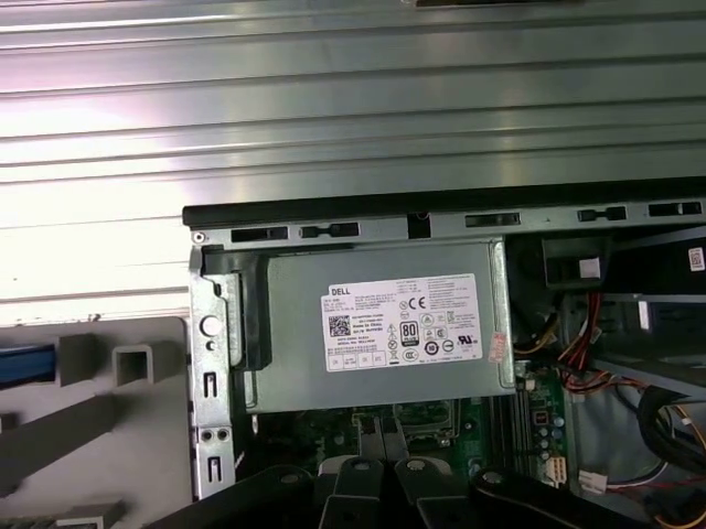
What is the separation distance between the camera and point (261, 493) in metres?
0.10

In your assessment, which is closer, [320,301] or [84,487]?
[320,301]

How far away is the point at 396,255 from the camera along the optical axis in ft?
0.71

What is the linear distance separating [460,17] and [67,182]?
0.38 metres

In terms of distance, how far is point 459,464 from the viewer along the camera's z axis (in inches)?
13.69

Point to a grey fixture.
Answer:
(154,463)

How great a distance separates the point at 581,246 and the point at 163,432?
0.34 metres

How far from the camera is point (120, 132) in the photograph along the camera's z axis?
1.242 feet

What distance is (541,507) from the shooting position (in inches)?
3.62

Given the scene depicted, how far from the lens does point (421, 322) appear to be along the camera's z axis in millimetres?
216

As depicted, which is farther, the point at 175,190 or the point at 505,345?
the point at 175,190

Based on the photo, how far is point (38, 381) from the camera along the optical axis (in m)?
0.31

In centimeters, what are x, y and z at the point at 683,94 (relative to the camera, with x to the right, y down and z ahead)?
(29.9, -16.0, 39.1)

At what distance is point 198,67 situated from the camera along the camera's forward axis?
0.38 metres

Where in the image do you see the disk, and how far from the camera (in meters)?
(19, 363), 0.290 meters

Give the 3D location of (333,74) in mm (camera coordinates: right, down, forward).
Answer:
(-17, -174, 385)

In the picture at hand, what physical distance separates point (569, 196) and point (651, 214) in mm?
42

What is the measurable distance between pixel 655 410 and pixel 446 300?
8.33 inches

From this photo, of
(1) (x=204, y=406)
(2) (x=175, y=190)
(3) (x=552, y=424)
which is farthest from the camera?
(2) (x=175, y=190)
